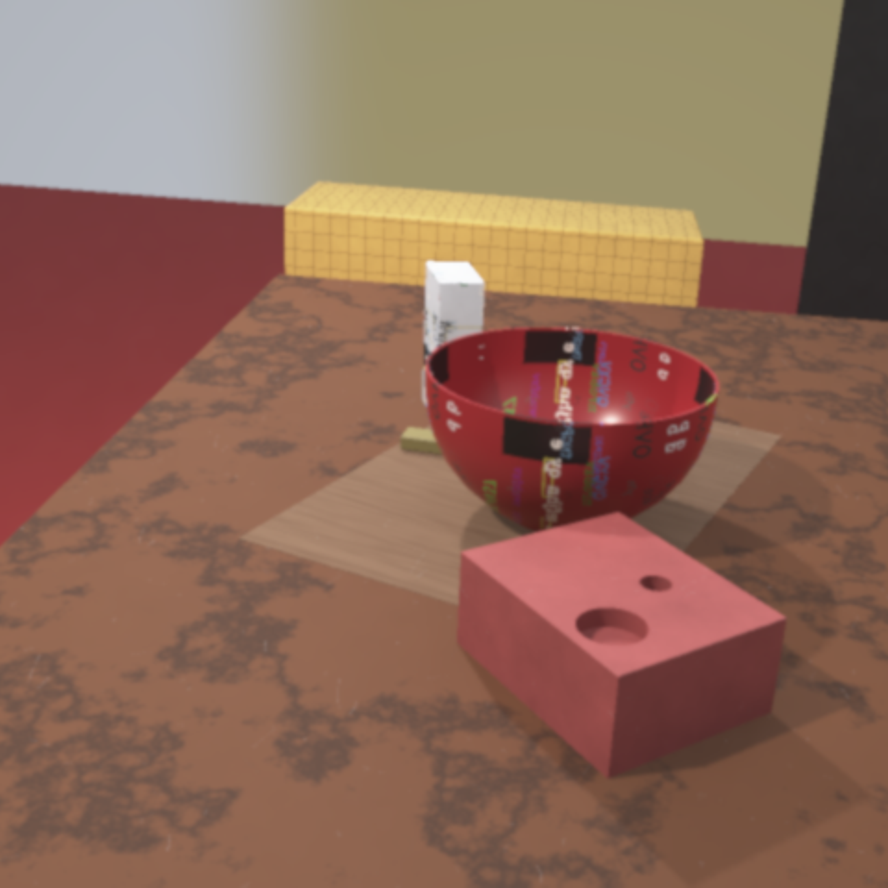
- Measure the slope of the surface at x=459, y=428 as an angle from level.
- ~84 deg.
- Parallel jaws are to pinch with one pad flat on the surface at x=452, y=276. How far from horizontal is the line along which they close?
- ~88 deg.
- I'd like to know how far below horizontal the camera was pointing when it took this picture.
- ~22 deg.
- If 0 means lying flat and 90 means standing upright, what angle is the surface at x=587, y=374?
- ~77 deg.
